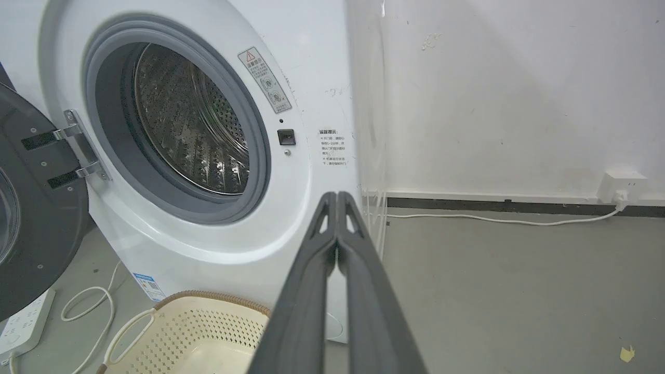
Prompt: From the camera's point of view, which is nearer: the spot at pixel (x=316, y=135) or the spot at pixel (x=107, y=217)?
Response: the spot at pixel (x=316, y=135)

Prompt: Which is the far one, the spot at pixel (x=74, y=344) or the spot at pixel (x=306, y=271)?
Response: the spot at pixel (x=74, y=344)

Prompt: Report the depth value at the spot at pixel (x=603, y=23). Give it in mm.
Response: 559 millimetres

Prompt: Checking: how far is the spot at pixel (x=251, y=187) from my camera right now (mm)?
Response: 394 millimetres

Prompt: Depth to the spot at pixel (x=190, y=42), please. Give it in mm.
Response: 306 millimetres

